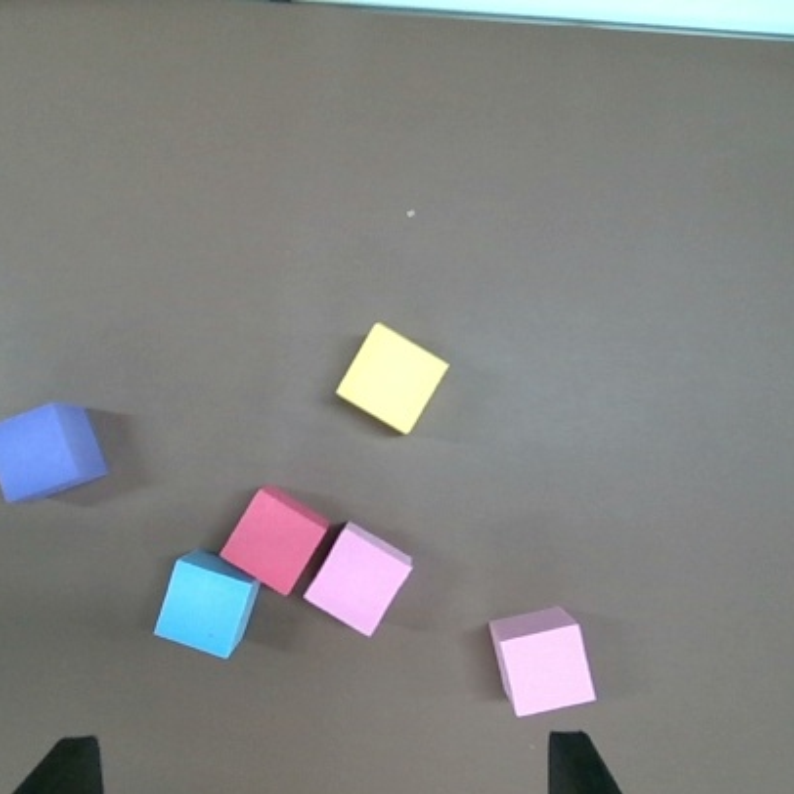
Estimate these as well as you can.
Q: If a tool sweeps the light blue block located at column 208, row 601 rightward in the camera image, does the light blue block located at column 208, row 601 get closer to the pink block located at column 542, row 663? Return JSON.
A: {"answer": "yes"}
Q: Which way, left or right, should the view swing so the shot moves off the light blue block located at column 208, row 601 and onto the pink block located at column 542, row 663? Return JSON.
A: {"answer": "right"}
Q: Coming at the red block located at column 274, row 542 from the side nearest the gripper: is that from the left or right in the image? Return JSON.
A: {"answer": "right"}
